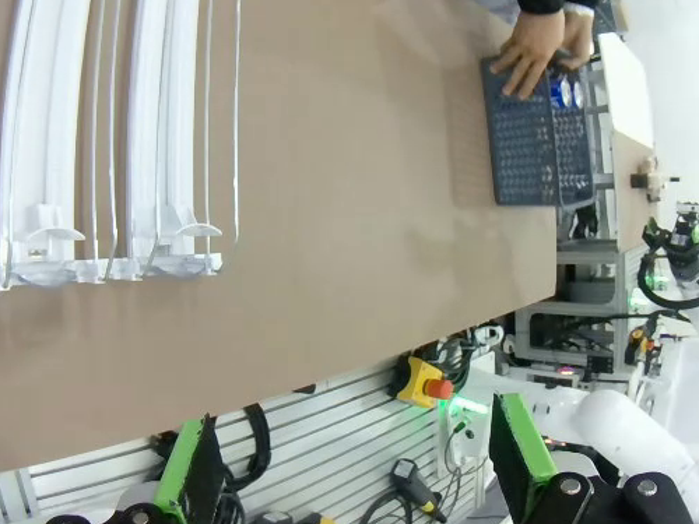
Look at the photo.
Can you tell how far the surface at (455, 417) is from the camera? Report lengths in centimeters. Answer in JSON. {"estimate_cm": 103.0}
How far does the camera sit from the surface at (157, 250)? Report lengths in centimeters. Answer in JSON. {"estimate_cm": 43.5}
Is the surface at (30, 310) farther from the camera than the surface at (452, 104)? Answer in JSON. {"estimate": false}
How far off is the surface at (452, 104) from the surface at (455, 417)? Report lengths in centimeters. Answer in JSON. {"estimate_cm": 63.9}
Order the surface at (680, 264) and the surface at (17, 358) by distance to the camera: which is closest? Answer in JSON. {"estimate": "surface at (17, 358)"}
